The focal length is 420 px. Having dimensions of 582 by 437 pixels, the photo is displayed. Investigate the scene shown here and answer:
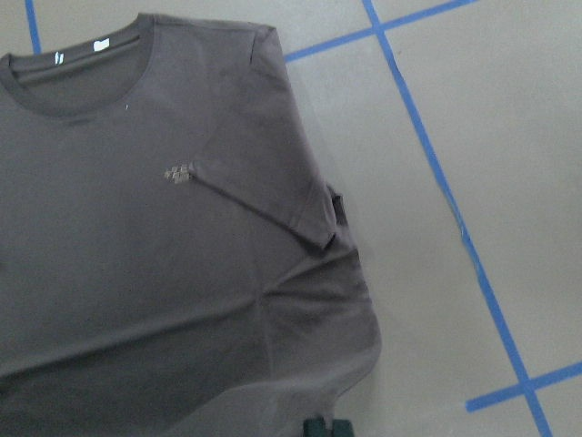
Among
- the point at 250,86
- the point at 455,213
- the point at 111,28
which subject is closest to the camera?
the point at 455,213

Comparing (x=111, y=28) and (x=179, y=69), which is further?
(x=111, y=28)

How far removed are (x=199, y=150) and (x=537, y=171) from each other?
35.1 cm

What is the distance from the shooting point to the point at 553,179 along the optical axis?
16.91 inches

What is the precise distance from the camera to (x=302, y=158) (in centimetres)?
43.9

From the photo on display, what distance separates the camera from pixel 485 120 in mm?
450

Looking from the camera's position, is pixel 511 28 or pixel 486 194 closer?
pixel 486 194

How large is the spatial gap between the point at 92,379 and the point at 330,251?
9.99 inches

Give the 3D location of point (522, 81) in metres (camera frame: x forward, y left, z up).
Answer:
(0.459, -0.252, 0.148)

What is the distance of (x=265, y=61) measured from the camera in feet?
1.529

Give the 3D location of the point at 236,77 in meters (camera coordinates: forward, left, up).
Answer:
(0.462, 0.061, 0.153)

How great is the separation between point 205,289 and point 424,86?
12.54 inches

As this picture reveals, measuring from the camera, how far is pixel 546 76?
459 mm

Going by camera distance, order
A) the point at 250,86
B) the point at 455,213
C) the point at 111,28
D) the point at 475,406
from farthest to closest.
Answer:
the point at 111,28 > the point at 250,86 > the point at 455,213 > the point at 475,406

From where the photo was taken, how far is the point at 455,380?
1.278 feet

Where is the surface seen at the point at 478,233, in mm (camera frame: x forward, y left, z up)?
(421, -187, -16)

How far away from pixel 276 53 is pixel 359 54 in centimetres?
9.4

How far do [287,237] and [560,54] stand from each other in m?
0.366

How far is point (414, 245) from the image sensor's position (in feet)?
1.386

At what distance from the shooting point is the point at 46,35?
0.513 m

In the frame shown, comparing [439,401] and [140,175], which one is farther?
[140,175]

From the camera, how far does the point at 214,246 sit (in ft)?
1.359

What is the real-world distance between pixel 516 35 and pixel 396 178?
0.220 meters
